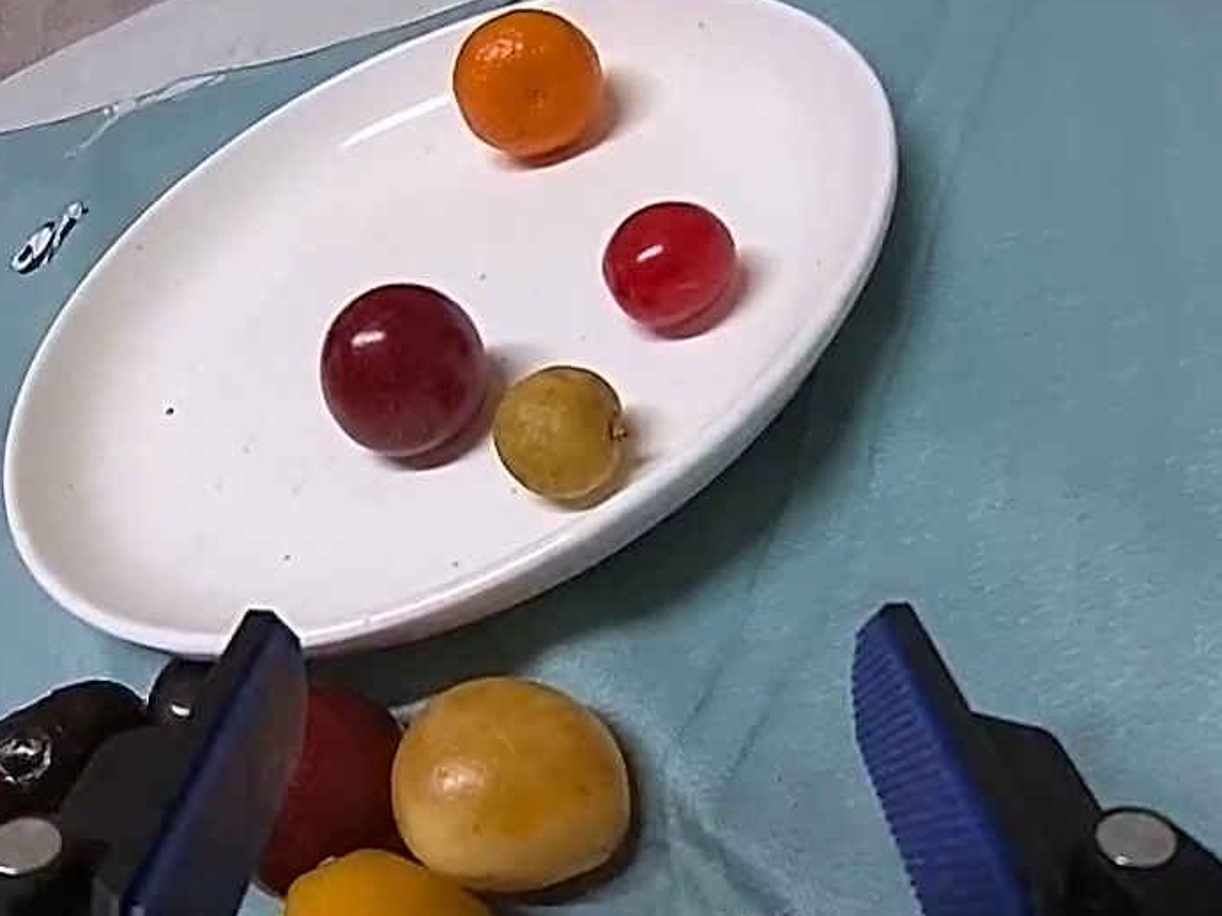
To narrow the gap between the small red fruit at pixel (x=672, y=262) and the dark red plum by nudging only the dark red plum, which side of the dark red plum do you touch, left or right, in the camera's view? -> left
What sign is the dark red plum's horizontal offset from centre if leftward counts as positive, negative or positive? -> positive
Compared with the small red fruit at pixel (x=672, y=262), does the yellow fruit at pixel (x=511, y=782) need the focus ring turned more toward infinity? -> no
In a depth visualization where nearer surfaces are drawn brighter, which would appear darker, the yellow fruit at pixel (x=511, y=782) or the small red fruit at pixel (x=672, y=262)? -> the small red fruit
Which of the dark red plum or the yellow fruit at pixel (x=511, y=782) leaves more empty space between itself and the bottom of the image? -> the dark red plum
Suppose the wrist-camera picture is spun 180 degrees. Of the yellow fruit at pixel (x=511, y=782) or the dark red plum, which ends up closer to the image's top? -> the yellow fruit
